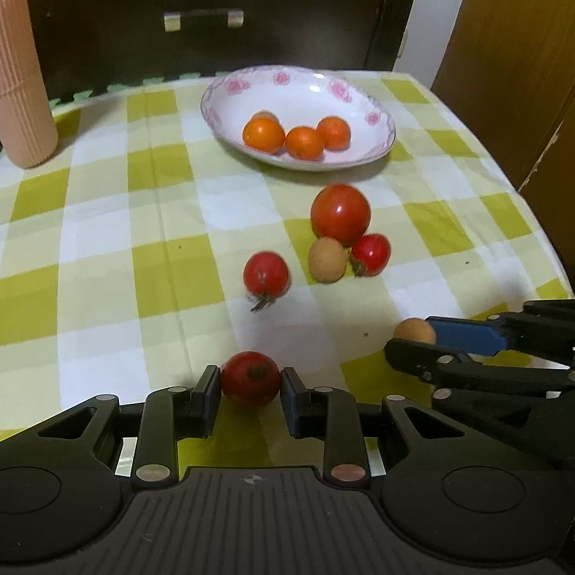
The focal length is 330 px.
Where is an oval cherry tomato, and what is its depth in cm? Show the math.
Position in the image: (340, 214)
Opposite edges: (312, 203), (369, 223)
Span in the image = √((369 − 312)² + (223 − 203)²) = 60 px
True span ≈ 4.2 cm
Distance from the camera = focal length × true span ÷ span in the image = 330 × 4.2 ÷ 60 = 23.1 cm
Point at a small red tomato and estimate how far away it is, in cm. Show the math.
Position in the image: (249, 380)
Opposite edges: (239, 402), (263, 354)
Span in the image = √((263 − 239)² + (402 − 354)²) = 54 px
True span ≈ 2.4 cm
Distance from the camera = focal length × true span ÷ span in the image = 330 × 2.4 ÷ 54 = 14.7 cm
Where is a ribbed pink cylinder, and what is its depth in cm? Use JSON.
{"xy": [9, 109], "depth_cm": 19.0}
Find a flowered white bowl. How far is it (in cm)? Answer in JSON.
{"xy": [301, 96], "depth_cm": 31.6}
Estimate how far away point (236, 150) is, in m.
0.281
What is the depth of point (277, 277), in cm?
20.1
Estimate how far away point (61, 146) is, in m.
0.275
